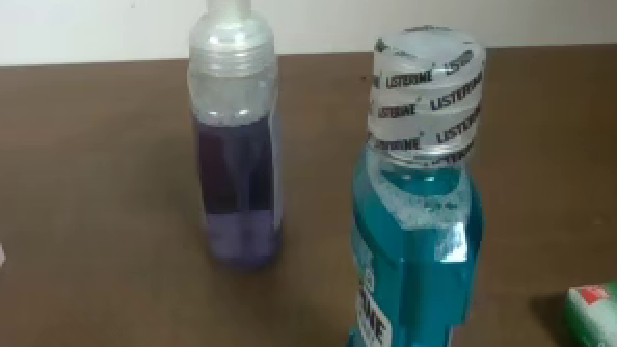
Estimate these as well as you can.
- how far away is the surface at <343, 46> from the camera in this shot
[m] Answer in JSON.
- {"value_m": 0.633}
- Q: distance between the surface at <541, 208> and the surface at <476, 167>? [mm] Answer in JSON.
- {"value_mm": 56}
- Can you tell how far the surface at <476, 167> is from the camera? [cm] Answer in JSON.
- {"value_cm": 45.9}
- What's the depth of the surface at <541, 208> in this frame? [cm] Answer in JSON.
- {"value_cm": 41.9}
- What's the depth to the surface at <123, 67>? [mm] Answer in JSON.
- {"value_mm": 607}
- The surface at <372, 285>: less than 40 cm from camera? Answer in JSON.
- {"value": true}
